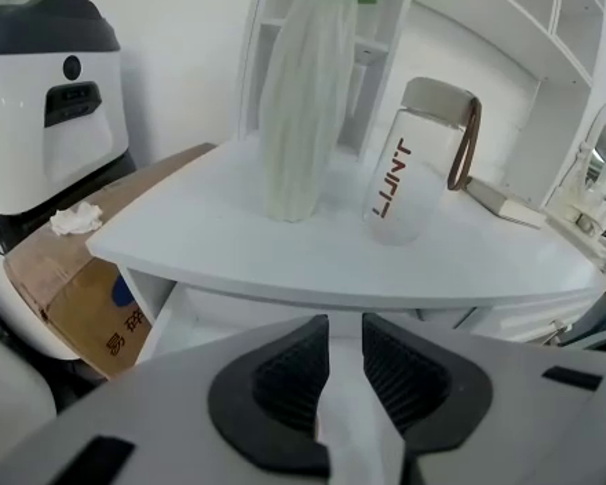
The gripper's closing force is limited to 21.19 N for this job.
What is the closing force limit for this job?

21.19 N

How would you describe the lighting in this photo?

Bright and fairly even

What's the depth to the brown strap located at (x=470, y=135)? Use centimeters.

11.8

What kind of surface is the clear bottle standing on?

A white desk or tabletop

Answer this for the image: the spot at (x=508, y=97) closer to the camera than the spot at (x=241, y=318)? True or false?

false

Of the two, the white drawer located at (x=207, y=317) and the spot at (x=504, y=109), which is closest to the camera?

white drawer located at (x=207, y=317)

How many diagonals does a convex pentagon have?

A convex pentagon has five diagonals.

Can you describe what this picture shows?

A two-fingered black gripper is in front of a white desk that holds a clear bottle with a strap and a tall, pale, ribbed vase-like object, with a cardboard box and a white-and-dark appliance to the left.

